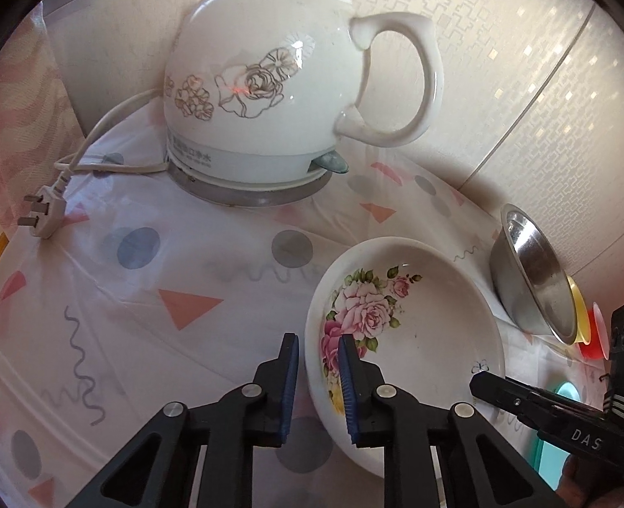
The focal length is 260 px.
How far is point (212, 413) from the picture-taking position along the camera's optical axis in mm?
64

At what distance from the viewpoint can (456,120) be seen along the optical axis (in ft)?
0.77

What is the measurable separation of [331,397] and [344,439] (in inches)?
1.09

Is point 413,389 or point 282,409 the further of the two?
point 413,389

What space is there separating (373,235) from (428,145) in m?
0.17

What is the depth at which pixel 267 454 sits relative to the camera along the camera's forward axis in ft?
0.32

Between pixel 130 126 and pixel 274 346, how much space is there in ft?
0.84

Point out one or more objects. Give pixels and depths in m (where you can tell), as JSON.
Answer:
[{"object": "red bowl", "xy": [597, 337]}, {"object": "yellow bowl", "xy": [580, 312]}, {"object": "white ceramic kettle", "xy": [272, 90], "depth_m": 0.113}]

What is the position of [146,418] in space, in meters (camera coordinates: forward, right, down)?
(0.088, -0.083, 0.079)

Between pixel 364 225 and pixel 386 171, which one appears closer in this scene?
pixel 364 225

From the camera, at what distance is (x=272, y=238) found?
0.17 meters

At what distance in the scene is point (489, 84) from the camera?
0.609ft

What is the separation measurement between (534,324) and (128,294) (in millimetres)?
331

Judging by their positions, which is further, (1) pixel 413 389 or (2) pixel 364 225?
(2) pixel 364 225

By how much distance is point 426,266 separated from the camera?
172 millimetres

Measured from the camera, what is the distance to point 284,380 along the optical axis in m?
0.08

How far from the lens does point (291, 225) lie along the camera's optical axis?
178 millimetres

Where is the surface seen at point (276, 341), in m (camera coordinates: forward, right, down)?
(0.132, -0.019, 0.047)
